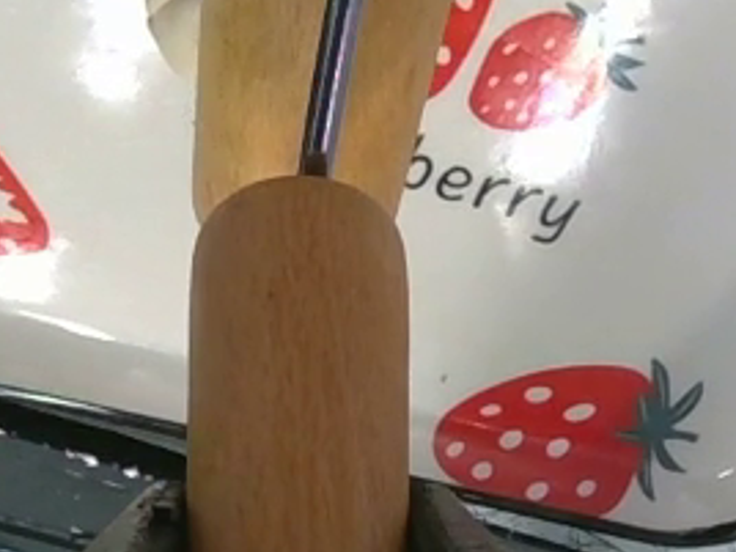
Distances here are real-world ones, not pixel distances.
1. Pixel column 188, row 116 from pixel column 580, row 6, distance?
10.2 cm
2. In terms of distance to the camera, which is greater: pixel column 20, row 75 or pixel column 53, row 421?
pixel column 53, row 421
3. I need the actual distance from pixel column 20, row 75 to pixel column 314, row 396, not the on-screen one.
19.6 cm
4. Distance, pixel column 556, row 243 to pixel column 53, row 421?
16.7 cm
